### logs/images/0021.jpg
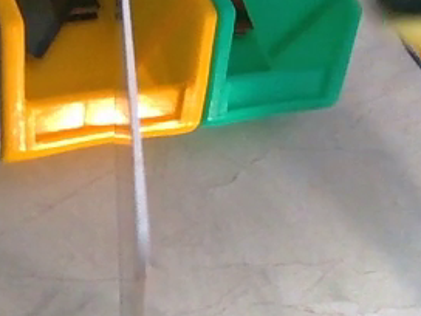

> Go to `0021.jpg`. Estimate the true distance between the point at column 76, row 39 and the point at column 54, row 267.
About 14.6 cm apart.
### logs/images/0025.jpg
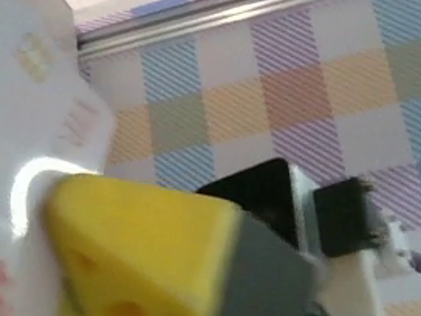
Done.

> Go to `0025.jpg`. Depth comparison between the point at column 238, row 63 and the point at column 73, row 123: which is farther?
The point at column 238, row 63 is further.
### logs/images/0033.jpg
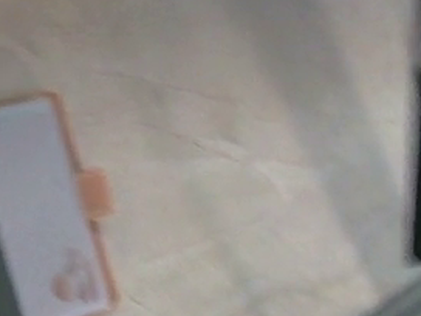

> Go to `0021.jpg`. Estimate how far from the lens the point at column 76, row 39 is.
The camera is 36.8 cm from the point at column 76, row 39.
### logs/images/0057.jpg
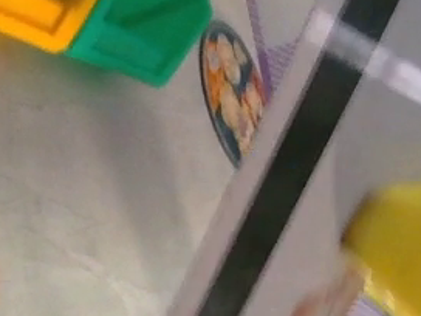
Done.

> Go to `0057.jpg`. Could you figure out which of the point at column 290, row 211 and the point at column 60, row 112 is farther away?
It's the point at column 60, row 112.
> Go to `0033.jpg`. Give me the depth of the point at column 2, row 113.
Somewhere near 24.7 cm.
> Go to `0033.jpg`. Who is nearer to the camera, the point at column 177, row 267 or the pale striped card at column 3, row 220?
Closer: the pale striped card at column 3, row 220
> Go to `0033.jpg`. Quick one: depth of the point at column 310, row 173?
About 40.5 cm.
